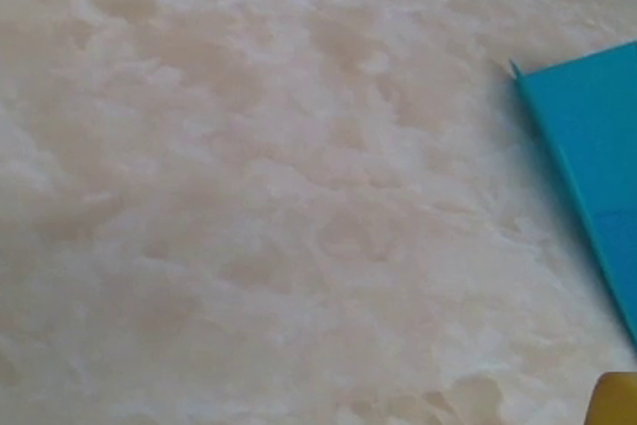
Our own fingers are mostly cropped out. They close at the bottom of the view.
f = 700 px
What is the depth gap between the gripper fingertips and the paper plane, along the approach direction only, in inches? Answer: 10.2 inches
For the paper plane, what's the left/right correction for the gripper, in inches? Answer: Right 8.5 inches
